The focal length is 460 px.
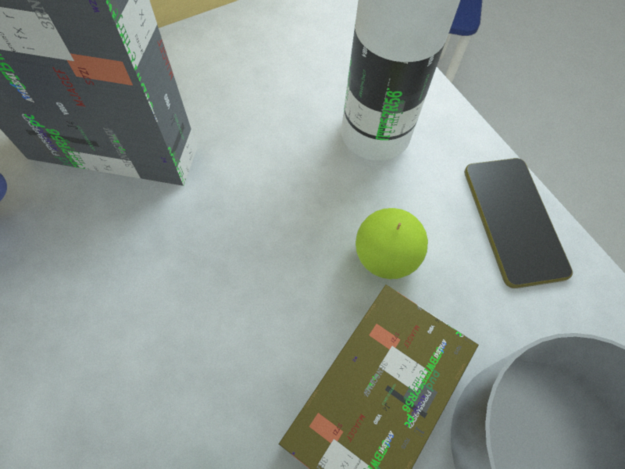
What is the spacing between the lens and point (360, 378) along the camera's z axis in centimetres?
38.9

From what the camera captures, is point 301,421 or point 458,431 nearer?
point 301,421

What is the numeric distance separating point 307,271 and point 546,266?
0.26 metres

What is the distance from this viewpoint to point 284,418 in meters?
0.43

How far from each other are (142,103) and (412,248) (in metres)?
0.28

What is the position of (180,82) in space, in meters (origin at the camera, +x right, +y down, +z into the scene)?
(-0.173, -0.199, 0.603)

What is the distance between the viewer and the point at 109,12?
0.33 m

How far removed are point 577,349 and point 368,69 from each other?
31.6 cm

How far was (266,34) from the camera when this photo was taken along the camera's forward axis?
647mm

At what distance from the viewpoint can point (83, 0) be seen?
32.0 cm

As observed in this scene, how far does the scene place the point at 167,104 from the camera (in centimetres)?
44.9

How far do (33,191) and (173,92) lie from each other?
213 mm

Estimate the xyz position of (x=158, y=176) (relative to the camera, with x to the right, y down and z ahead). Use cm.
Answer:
(-17.5, -6.6, 52.4)

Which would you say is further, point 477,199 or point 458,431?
point 477,199

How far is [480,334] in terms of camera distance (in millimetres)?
468

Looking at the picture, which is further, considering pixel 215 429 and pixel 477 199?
pixel 477 199

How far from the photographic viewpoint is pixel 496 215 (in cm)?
52.0
